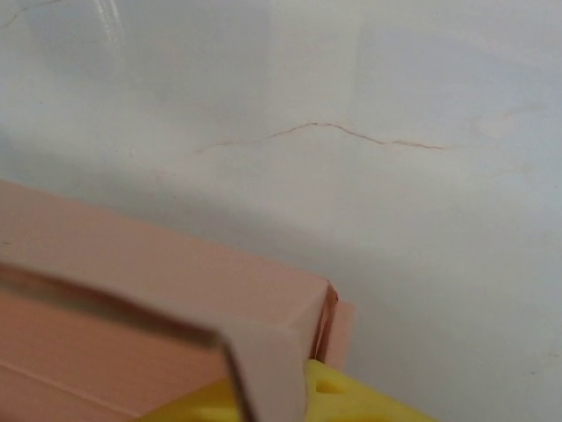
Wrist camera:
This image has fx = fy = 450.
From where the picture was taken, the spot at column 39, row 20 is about 30.6 centimetres away.
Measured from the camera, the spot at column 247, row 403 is 7.4 centimetres away.
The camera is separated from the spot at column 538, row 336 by 17.5 centimetres.
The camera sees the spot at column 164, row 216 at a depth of 20.9 centimetres.
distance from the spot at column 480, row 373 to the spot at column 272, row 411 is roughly 12.5 centimetres
